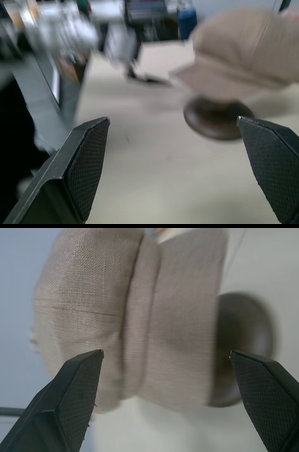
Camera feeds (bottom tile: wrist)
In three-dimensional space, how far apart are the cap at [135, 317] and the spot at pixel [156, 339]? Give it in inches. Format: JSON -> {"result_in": 1.0}
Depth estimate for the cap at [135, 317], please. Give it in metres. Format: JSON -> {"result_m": 0.153}
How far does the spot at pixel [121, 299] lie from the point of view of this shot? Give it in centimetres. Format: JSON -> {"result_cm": 14.7}
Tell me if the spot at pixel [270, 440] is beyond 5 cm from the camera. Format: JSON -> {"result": true}
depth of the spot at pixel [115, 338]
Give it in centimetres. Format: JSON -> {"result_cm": 14.8}
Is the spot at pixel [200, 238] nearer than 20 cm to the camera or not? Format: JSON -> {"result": true}
